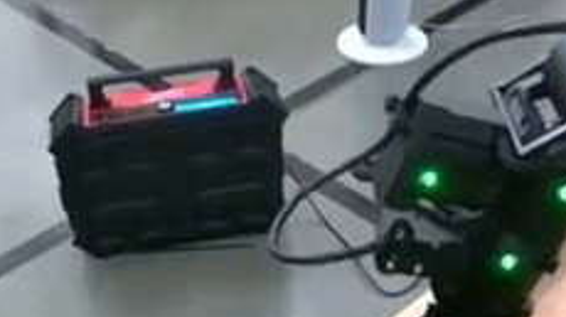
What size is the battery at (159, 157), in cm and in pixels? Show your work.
Real span ≈ 55.9 cm
Opposite edges: (58, 173), (282, 138)
Apparent span = √((282 - 58)² + (173 - 138)²) = 227 px
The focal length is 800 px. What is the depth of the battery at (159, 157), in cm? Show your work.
Depth = focal length × real span / apparent span = 800 × 55.9 / 227 = 197.0 cm
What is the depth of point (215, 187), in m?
2.055
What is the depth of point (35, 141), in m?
2.715
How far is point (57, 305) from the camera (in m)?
2.104
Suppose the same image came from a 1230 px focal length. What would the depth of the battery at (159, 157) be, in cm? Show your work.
Depth = focal length × real span / apparent span = 1230 × 55.9 / 227 = 302.9 cm
